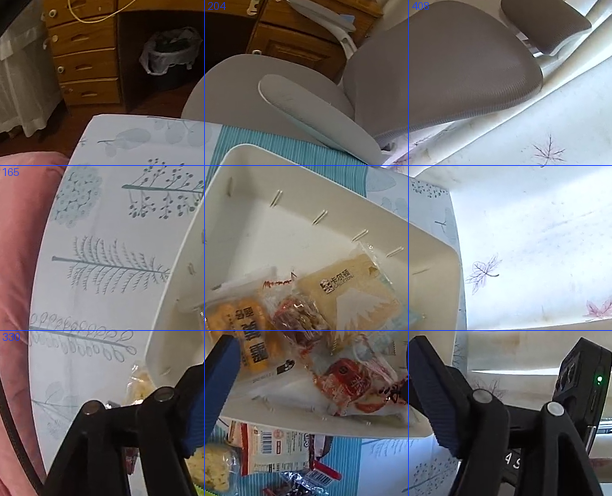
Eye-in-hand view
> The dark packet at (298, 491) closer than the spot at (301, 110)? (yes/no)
yes
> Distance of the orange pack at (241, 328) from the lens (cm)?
The range from the camera to the orange pack at (241, 328) is 24.9 centimeters.
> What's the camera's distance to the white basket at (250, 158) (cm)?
The range from the camera to the white basket at (250, 158) is 28.2 centimeters.
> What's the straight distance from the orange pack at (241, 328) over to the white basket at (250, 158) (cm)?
The 3D distance between the orange pack at (241, 328) and the white basket at (250, 158) comes to 17.5 centimeters.
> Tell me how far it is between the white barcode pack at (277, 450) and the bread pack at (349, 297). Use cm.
distance from the white barcode pack at (277, 450) to the bread pack at (349, 297) is roughly 19.2 centimeters
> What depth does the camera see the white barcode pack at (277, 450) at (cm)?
From the lens, the white barcode pack at (277, 450) is about 23.7 centimeters away.
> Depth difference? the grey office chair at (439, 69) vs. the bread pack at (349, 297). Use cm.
The additional distance from the camera to the grey office chair at (439, 69), beyond the bread pack at (349, 297), is 12.0 centimeters.
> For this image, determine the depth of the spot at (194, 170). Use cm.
The depth at the spot at (194, 170) is 32.9 centimeters.
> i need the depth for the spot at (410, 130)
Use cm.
Along the camera's viewing axis, the spot at (410, 130) is 45.8 centimeters out.
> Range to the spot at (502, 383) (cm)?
From the lens, the spot at (502, 383) is about 32.5 centimeters away.
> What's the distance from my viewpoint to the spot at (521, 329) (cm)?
Along the camera's viewing axis, the spot at (521, 329) is 31.7 centimeters out.
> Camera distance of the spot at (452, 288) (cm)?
The spot at (452, 288) has a depth from the camera of 32.9 centimeters.
